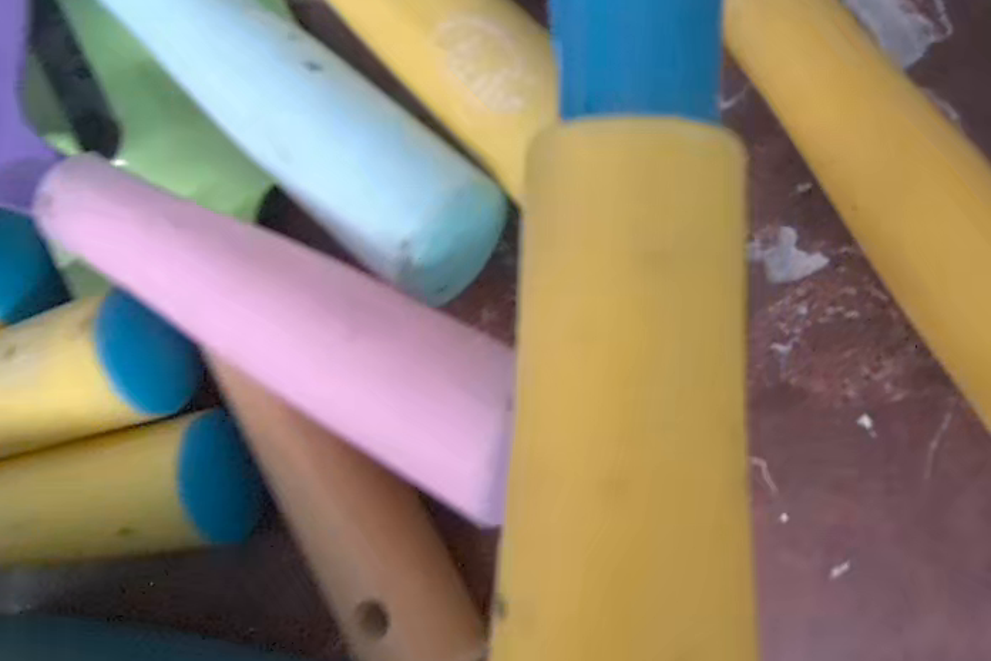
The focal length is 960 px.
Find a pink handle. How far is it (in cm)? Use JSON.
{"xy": [339, 344], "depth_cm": 15.4}
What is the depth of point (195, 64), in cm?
17.5
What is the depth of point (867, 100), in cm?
14.7
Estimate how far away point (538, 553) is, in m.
0.073
